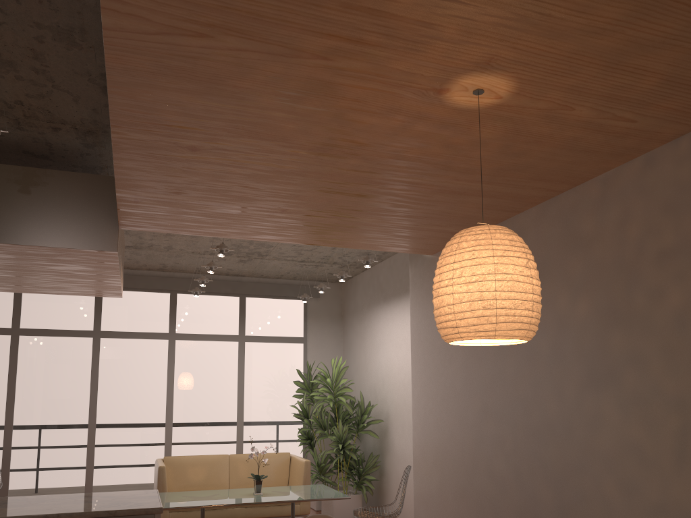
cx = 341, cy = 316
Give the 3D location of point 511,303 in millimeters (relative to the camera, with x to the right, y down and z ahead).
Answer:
(604, -49, 2116)

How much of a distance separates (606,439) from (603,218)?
1219 millimetres

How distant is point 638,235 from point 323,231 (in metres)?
2.18

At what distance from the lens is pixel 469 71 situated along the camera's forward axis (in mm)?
2288

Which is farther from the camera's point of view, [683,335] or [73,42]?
[73,42]

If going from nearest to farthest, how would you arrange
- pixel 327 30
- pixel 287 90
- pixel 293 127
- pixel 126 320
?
1. pixel 327 30
2. pixel 287 90
3. pixel 293 127
4. pixel 126 320

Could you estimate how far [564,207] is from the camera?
363 centimetres

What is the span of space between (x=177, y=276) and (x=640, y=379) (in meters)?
7.09

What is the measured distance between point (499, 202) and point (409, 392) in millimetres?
3762

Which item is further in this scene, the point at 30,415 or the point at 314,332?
the point at 314,332

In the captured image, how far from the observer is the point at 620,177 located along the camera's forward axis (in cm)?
321

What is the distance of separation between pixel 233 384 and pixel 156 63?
7.02 meters

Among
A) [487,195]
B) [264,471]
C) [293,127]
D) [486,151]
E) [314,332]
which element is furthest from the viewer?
[314,332]

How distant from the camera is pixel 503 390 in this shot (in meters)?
4.15

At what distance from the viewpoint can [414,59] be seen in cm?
220

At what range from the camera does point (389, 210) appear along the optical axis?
399 centimetres

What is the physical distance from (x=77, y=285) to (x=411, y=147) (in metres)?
3.99

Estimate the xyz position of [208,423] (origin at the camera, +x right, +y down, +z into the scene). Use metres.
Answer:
(-1.94, 1.57, 8.71)

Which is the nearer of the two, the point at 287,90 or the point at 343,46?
the point at 343,46

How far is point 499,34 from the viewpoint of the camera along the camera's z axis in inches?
80.9

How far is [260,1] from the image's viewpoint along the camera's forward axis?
6.17 feet

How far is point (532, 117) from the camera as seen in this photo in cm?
267

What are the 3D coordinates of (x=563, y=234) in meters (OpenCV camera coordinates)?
(1.36, -0.50, 3.62)
